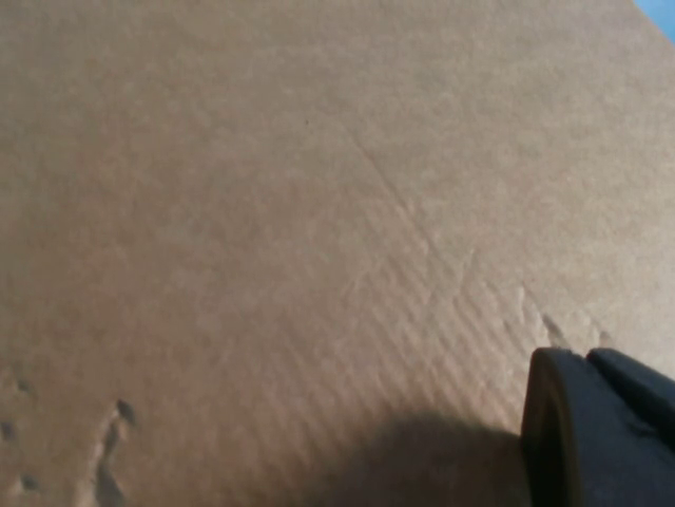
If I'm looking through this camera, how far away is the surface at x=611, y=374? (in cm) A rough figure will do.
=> From where the picture was taken, the surface at x=611, y=374 is about 10 centimeters away.
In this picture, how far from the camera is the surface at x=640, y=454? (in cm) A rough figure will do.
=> The distance from the camera to the surface at x=640, y=454 is 8 centimeters.
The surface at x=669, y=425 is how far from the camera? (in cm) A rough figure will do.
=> From the viewpoint of this photo, the surface at x=669, y=425 is 9 centimeters away.
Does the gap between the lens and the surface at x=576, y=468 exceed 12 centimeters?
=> No
